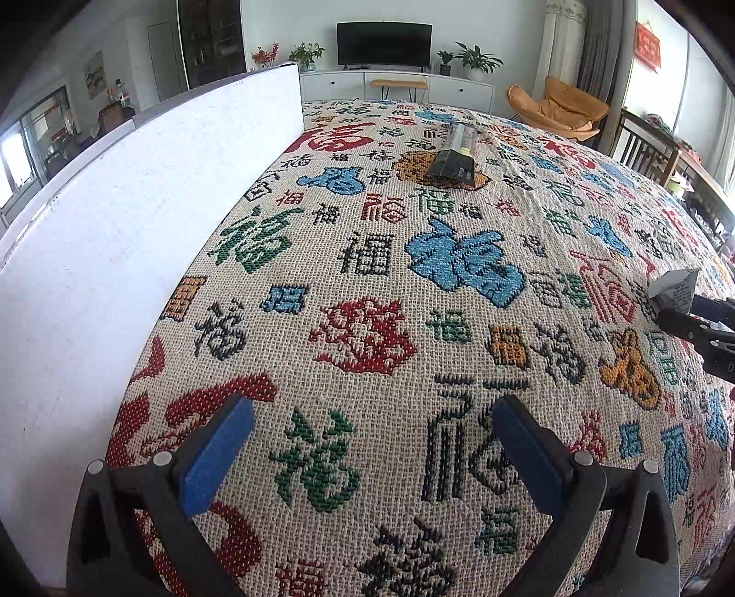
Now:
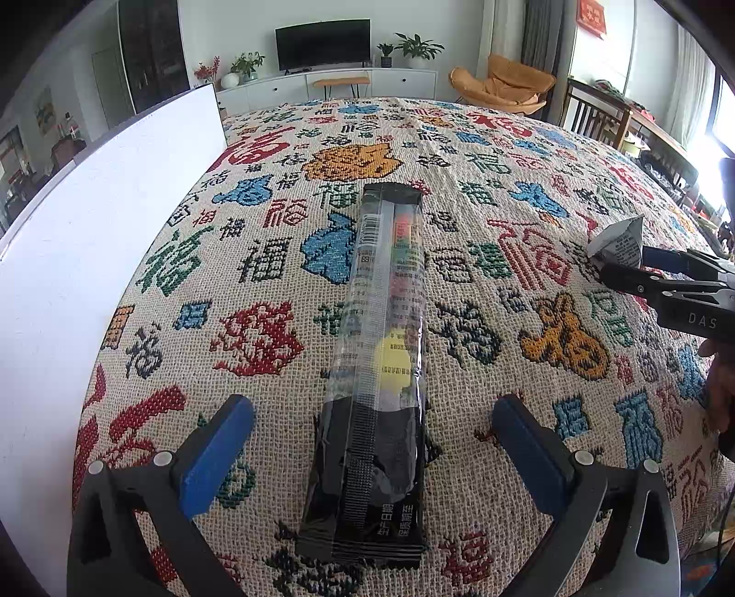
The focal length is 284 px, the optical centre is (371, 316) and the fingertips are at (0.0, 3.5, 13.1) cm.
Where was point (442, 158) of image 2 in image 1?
[525, 181]
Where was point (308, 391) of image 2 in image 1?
[422, 395]
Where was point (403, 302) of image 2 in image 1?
[507, 318]
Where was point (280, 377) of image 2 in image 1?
[393, 377]
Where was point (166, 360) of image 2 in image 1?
[252, 344]
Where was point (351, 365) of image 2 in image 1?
[464, 373]
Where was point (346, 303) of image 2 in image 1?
[456, 311]
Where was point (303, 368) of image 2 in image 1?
[417, 371]
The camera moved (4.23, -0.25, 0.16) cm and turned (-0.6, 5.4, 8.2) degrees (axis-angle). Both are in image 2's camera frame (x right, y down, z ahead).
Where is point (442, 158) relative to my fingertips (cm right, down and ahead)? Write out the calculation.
In image 1: (525, 181)
Lens distortion: too large to triangulate
Depth ≈ 24.5 cm
Right of the camera ≈ 7.1 cm
Down from the camera ≈ -15.7 cm
From the fingertips = (right, down, depth) - fingertips = (7.1, -15.7, 24.5) - (0.0, 3.5, 13.1) = (7.1, -19.2, 11.4) cm
Between the fingers? no
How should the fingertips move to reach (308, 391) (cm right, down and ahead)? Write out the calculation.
In image 1: (422, 395)
Lens distortion: small
With the camera's turn undone = (422, 395) rotated by (0.6, -5.4, -8.2) degrees = (405, 385)
Parallax in x = 405 - 308 = 97 px
Pixels from centre = 405 - 371 = 34 px
Depth = (focal length × move right - pixels from centre × move ahead) / parallax = (284 × 4.23 - 34 × 0.16) / 97 = (1201.32 - 5.44) / 97 = 1195.88 / 97 = 12.3 cm
Right of the camera ≈ -2.9 cm
Down from the camera ≈ 3.4 cm
From the fingertips = (right, down, depth) - fingertips = (-2.9, 3.4, 12.3) - (0.0, 3.5, 13.1) = (-2.9, -0.1, -0.8) cm
Between the fingers? maybe
